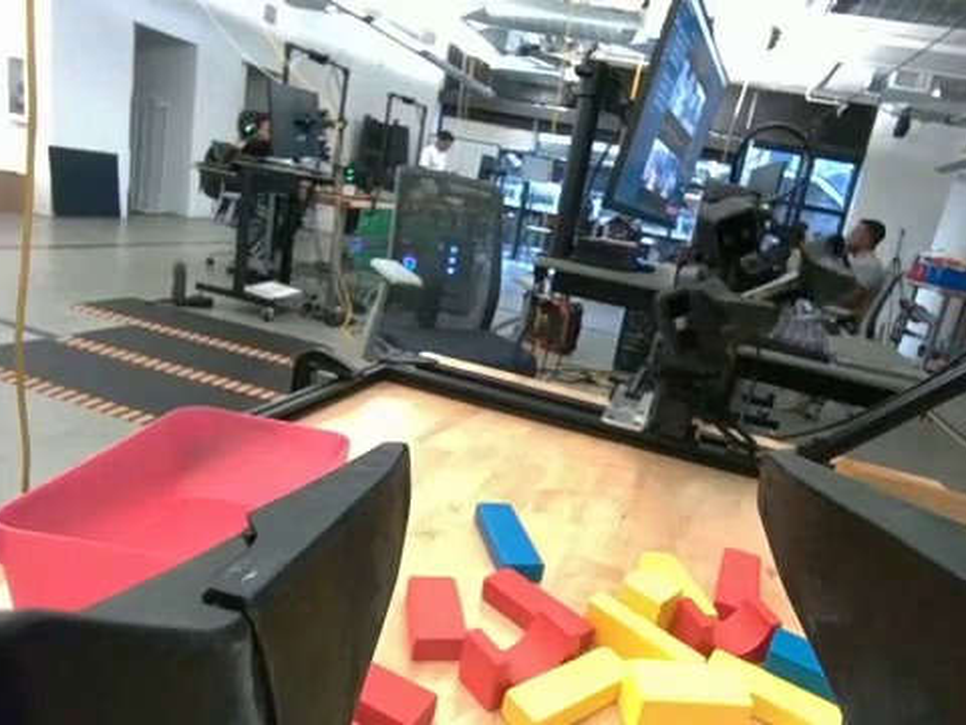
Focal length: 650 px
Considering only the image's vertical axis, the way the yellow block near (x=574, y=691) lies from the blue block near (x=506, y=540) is down.
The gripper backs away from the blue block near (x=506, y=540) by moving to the right.
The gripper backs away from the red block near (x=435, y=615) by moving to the right.
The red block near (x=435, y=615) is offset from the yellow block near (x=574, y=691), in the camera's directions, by 8.0 cm left, 2.5 cm up and 4.2 cm forward.
